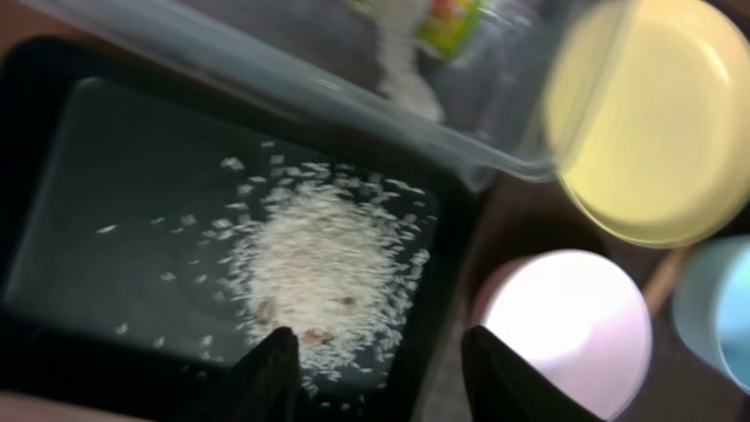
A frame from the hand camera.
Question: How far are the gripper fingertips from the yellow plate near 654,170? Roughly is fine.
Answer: Roughly 0.31 m

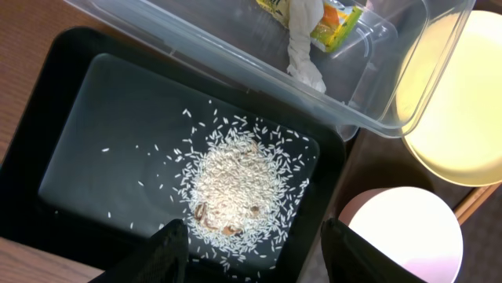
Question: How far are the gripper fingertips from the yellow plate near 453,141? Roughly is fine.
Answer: Roughly 0.30 m

